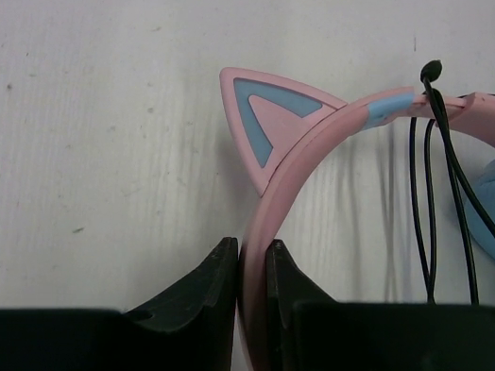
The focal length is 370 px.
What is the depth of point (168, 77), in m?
0.180
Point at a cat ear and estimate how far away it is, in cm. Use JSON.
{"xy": [270, 109], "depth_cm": 14.7}
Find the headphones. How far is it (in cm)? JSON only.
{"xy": [285, 123], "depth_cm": 14.7}
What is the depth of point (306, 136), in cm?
14.4
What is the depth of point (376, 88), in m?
0.204
